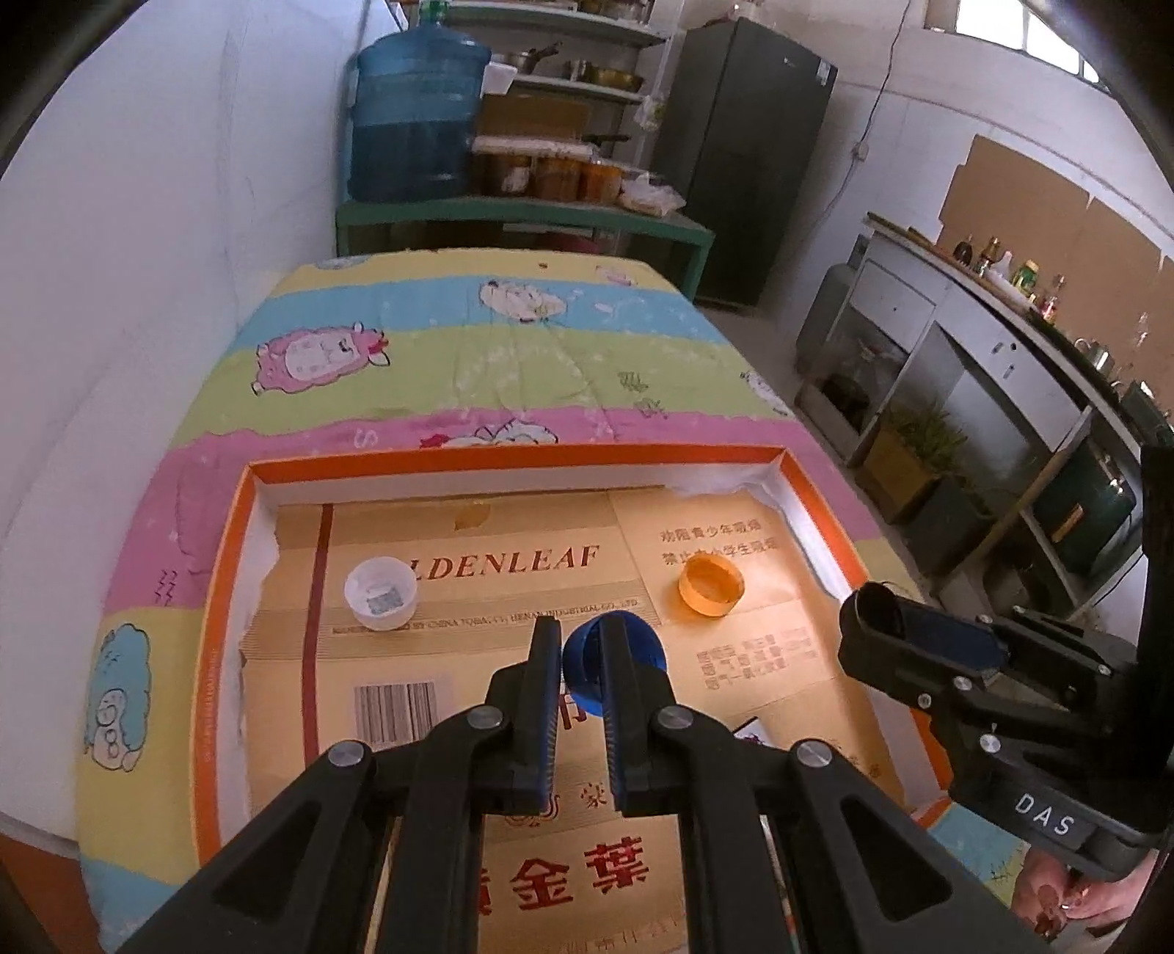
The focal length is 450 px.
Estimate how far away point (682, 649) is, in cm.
18.7
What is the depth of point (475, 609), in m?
0.183
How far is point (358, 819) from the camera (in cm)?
5.4
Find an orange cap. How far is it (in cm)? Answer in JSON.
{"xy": [711, 584], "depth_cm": 20.8}
